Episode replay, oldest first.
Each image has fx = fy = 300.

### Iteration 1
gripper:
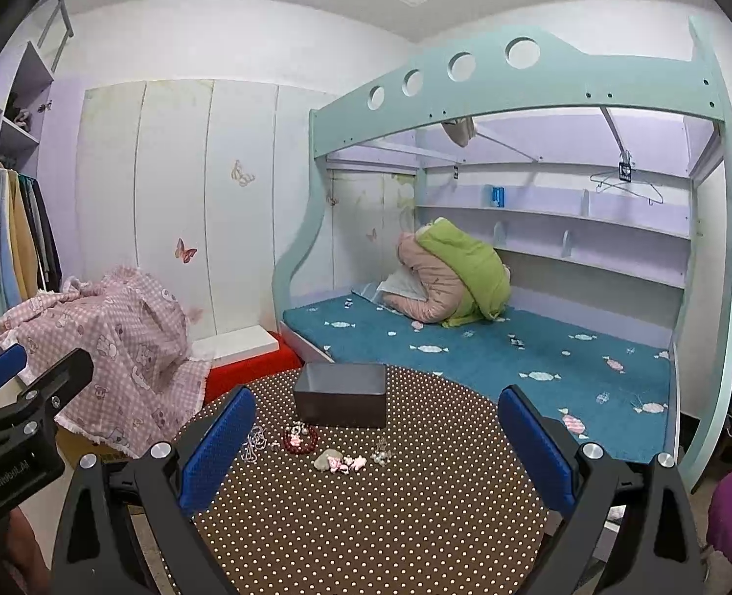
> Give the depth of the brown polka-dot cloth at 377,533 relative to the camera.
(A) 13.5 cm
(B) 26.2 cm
(B)
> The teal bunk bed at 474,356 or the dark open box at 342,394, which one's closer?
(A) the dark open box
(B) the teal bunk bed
(A)

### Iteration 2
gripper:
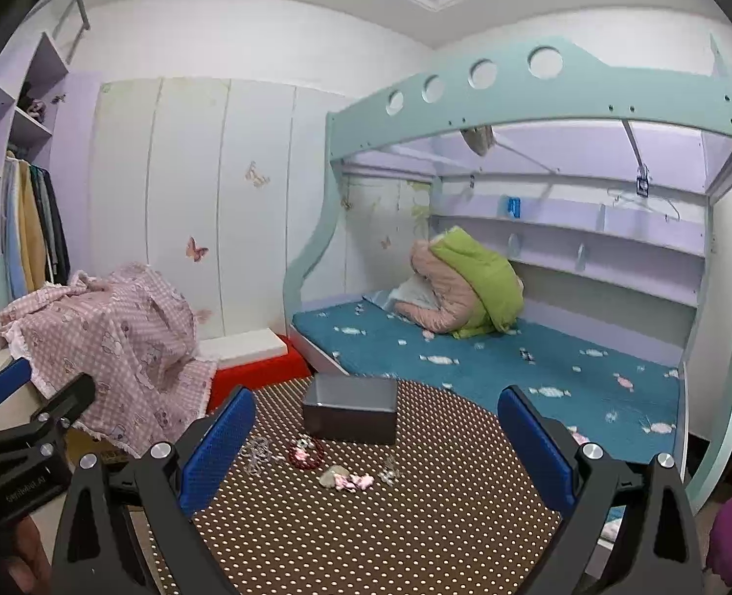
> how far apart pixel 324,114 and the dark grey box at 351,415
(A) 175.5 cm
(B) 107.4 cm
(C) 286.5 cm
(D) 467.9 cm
(A)
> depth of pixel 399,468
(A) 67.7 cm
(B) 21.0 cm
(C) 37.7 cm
(C)
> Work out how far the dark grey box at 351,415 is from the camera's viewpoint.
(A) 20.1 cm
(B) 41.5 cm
(B)

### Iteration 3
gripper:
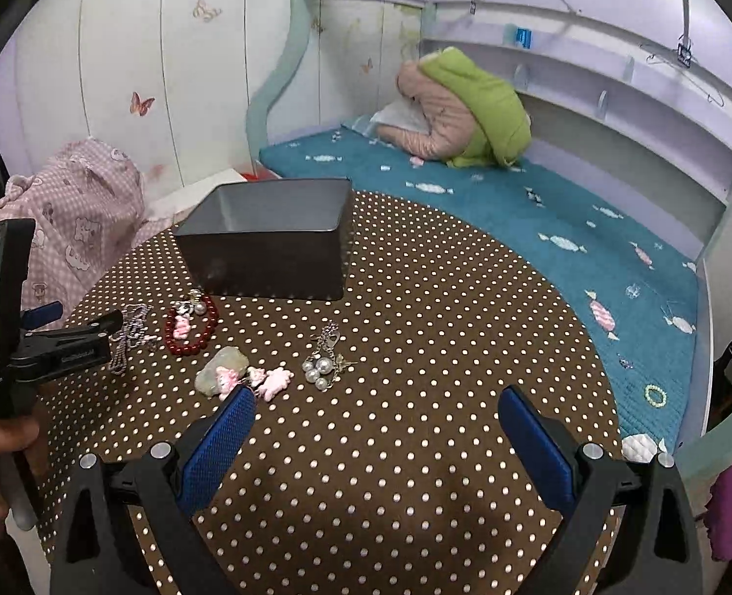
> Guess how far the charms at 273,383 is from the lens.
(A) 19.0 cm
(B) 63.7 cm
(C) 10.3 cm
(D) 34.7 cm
(A)
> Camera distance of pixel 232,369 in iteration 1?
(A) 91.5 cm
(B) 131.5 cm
(B)
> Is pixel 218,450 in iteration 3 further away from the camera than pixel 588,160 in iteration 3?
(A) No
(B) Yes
(A)
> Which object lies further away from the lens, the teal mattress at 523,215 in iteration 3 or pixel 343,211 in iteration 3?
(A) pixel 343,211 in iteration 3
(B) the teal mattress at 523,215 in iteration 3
(B)
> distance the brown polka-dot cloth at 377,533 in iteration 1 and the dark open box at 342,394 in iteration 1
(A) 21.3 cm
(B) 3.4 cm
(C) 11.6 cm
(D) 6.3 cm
(A)
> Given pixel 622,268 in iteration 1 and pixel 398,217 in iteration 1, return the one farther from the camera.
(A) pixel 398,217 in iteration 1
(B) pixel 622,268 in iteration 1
(A)
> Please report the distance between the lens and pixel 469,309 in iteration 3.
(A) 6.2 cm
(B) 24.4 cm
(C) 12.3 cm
(B)
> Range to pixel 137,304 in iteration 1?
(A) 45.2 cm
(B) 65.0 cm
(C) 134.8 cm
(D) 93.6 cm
(D)
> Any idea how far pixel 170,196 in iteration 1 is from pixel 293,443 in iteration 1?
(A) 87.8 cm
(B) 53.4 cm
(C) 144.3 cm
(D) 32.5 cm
(C)
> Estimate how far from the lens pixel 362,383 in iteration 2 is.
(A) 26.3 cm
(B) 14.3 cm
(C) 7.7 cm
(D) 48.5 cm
(D)
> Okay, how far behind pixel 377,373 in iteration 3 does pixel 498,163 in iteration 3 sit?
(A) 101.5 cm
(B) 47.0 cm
(A)
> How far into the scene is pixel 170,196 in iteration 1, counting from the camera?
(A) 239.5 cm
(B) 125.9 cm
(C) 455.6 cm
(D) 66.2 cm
(B)
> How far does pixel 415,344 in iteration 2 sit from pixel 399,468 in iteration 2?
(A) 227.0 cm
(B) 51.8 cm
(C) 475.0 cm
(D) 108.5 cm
(D)
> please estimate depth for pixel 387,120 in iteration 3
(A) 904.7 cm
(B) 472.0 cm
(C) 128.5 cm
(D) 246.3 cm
(C)
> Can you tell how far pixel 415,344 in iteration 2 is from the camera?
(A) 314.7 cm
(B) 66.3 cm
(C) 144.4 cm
(C)
